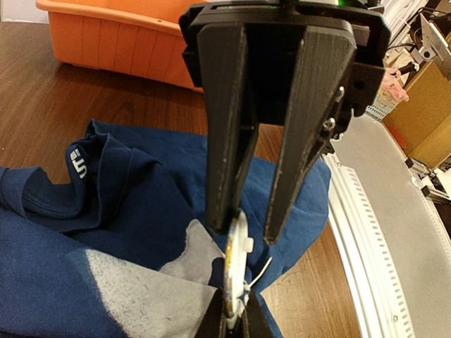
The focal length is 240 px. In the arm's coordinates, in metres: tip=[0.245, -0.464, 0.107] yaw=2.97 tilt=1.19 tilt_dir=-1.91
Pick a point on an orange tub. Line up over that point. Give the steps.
Orange tub: at (127, 36)
Going straight down, the gripper lands at: (185, 320)
Error right in the image ≈ -0.140 m
Error up in the image ≈ 0.272 m
Image right, in the arm's axes = (cos(yaw), sin(yaw)) = (cos(2.97), sin(2.97)) = (-0.985, 0.171)
Image up, in the arm's axes = (-sin(yaw), cos(yaw)) = (-0.171, -0.985)
Move = error right × image right + error up × image up = -0.140 × (-0.985, 0.171) + 0.272 × (-0.171, -0.985) = (0.091, -0.292) m
Target = tip + move = (0.245, -0.464) + (0.091, -0.292) = (0.336, -0.756) m
Length of the move = √(0.091² + (-0.292)²) = 0.306 m
Already lined up (within 0.02 m)? 0.306 ≥ 0.02, so no
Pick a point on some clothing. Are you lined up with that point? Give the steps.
Clothing: at (66, 253)
Going straight down, the gripper lands at: (185, 320)
Error right in the image ≈ -0.081 m
Error up in the image ≈ 0.010 m
Image right, in the arm's axes = (cos(yaw), sin(yaw)) = (cos(2.97), sin(2.97)) = (-0.985, 0.171)
Image up, in the arm's axes = (-sin(yaw), cos(yaw)) = (-0.171, -0.985)
Move = error right × image right + error up × image up = -0.081 × (-0.985, 0.171) + 0.010 × (-0.171, -0.985) = (0.078, -0.024) m
Target = tip + move = (0.245, -0.464) + (0.078, -0.024) = (0.323, -0.488) m
Length of the move = √(0.078² + (-0.024)²) = 0.082 m
Lined up (within 0.02 m)? 0.082 ≥ 0.02, so no
